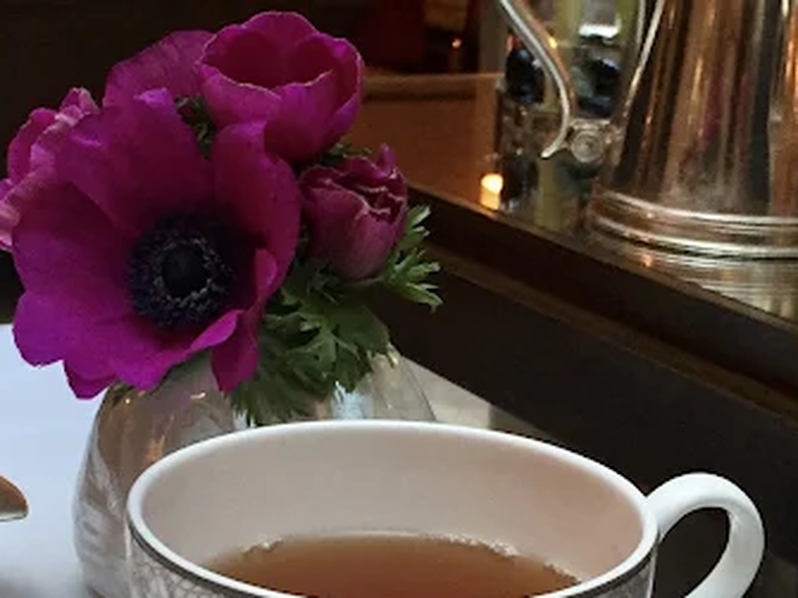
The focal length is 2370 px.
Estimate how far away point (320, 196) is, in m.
0.547
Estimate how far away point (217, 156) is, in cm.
54.4
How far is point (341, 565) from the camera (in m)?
0.509
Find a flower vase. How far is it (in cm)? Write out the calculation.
Pixel: (175, 430)
Opposite edges: (75, 506), (399, 358)
Span in the image = √((399 − 75)² + (506 − 358)²) = 356 px
Real span ≈ 8.8 cm
Depth = focal length × real span / span in the image = 2370 × 8.8 / 356 = 58.6 cm
